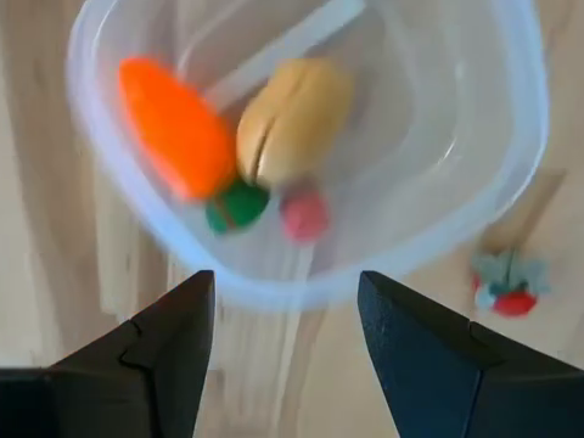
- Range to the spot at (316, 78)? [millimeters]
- Roughly 166 millimeters.
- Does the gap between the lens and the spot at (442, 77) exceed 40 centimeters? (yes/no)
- No.
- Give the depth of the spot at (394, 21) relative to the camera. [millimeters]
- Roughly 184 millimeters.
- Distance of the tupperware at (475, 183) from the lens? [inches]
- Roughly 8.8 inches.
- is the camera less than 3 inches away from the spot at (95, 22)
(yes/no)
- No.
